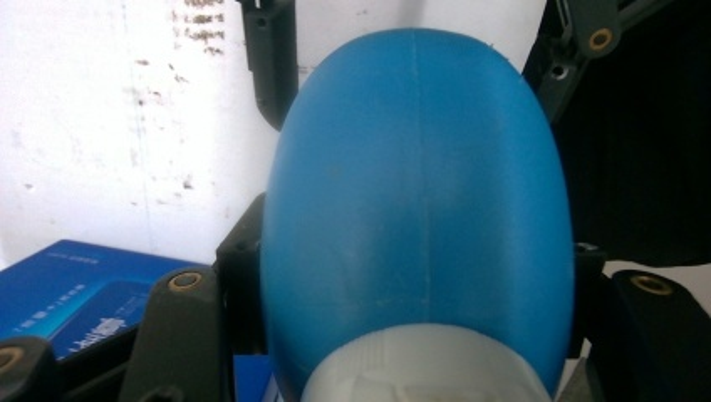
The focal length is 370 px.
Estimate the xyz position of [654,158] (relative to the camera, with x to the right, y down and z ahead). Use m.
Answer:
(0.307, -0.044, 0.370)

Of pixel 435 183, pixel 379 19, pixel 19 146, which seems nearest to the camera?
pixel 435 183

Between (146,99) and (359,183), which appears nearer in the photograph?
(359,183)

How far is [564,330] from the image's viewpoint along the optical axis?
68mm

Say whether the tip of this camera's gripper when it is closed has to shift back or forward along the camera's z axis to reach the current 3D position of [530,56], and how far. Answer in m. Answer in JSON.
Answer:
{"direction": "forward", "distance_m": 0.139}

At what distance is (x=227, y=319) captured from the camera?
0.241 feet

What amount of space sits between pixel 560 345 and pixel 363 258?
0.041 meters

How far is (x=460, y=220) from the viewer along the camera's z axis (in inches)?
2.50

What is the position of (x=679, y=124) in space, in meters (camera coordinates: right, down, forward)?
(0.311, -0.074, 0.346)

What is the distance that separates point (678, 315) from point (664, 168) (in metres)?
0.400

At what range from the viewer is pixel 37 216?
1.131ft

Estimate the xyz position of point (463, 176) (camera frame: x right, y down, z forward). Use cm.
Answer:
(1.9, -0.4, 6.4)

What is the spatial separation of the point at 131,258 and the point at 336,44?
0.878 ft

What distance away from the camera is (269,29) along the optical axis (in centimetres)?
10.0

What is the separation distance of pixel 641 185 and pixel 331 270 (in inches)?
17.31

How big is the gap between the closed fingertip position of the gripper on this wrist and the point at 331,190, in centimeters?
5.0

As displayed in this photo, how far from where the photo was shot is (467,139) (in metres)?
0.066

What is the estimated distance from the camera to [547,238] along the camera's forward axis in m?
0.065

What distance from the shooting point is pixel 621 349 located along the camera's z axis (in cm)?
6.6

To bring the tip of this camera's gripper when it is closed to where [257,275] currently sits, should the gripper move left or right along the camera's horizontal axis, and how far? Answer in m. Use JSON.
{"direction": "left", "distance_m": 0.031}

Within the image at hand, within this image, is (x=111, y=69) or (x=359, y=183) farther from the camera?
(x=111, y=69)

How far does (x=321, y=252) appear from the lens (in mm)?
65

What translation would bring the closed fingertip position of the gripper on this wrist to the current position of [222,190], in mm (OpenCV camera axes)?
(-126, -17, 204)

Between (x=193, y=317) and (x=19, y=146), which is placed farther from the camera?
(x=19, y=146)

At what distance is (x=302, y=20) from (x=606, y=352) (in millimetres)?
263

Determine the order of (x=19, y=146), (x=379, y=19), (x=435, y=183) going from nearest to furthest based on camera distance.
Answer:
(x=435, y=183)
(x=379, y=19)
(x=19, y=146)

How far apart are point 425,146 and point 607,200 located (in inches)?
16.52
